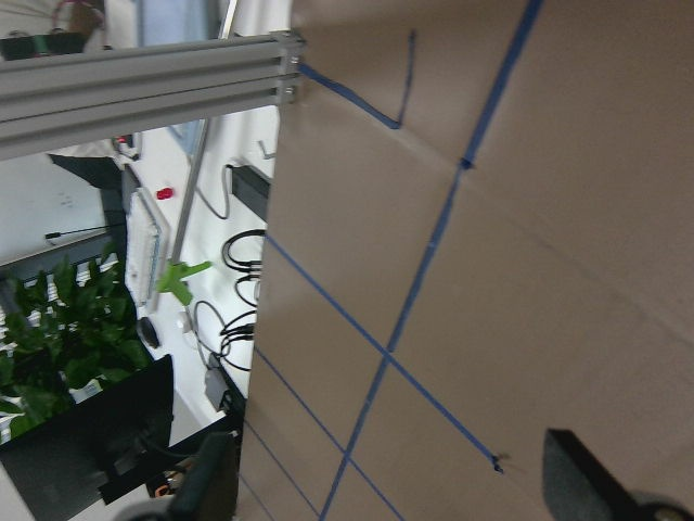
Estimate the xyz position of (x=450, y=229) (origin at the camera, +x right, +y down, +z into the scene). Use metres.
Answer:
(0.084, -0.024, 0.433)

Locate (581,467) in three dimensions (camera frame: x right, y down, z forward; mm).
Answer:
(56, 51, 122)

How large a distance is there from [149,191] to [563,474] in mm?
1144

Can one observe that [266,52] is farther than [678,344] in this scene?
Yes

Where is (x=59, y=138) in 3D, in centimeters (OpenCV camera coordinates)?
(-22.5, -9.1, 38.2)

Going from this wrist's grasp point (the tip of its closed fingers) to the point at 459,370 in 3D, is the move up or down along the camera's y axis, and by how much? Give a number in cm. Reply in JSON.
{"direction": "down", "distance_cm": 5.0}

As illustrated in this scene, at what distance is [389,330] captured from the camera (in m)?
0.547

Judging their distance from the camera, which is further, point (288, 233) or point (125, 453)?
point (125, 453)

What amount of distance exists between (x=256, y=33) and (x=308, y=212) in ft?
0.870

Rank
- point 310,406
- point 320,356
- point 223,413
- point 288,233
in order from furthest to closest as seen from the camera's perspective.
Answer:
1. point 223,413
2. point 310,406
3. point 320,356
4. point 288,233

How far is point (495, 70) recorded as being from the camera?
352 millimetres

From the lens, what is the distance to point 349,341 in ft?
2.013

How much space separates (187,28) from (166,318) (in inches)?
34.02

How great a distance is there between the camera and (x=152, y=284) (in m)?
1.294

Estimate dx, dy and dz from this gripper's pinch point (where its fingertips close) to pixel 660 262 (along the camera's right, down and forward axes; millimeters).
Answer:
(184, -57, 157)

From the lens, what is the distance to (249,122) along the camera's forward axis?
0.734m

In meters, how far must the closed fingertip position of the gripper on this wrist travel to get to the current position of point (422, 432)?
0.438

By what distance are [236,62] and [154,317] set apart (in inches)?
45.71

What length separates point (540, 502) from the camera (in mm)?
473

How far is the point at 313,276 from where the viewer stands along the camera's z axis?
62.1cm

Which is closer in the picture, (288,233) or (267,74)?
(267,74)

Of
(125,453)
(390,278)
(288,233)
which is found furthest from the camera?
(125,453)

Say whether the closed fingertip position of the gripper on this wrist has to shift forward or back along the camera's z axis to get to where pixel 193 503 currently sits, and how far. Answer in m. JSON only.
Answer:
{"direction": "back", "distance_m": 0.050}

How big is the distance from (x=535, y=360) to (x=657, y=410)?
0.093 m

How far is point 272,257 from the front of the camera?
0.679m

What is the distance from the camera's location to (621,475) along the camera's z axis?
1.296 ft

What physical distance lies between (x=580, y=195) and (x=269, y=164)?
495 mm
